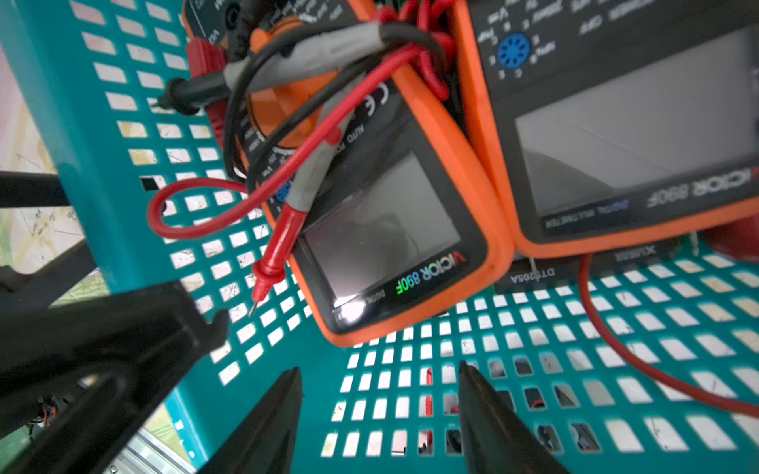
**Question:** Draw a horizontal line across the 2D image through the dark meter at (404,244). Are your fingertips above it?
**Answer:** No

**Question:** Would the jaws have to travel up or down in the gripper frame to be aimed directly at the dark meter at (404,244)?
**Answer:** Up

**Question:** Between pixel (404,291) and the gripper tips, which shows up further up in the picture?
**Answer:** Pixel (404,291)

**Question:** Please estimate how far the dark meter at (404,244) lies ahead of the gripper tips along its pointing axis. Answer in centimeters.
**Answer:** Approximately 1.5cm

